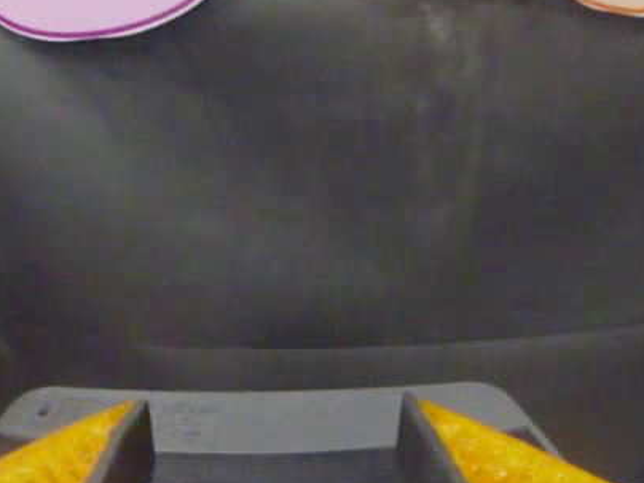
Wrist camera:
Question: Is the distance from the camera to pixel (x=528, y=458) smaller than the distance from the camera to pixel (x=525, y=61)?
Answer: Yes

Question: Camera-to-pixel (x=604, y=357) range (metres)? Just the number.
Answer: 0.532

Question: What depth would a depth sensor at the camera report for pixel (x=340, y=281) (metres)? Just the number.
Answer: 0.468

